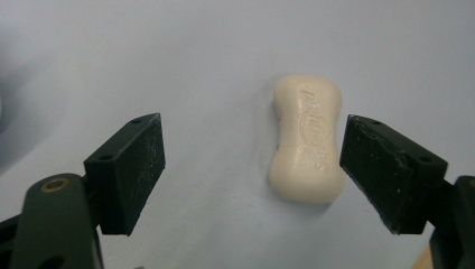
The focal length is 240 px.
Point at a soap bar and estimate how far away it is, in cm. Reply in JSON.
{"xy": [306, 173], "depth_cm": 15.5}
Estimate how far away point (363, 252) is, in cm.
17.2
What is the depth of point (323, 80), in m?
0.177
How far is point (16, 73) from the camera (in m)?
0.199
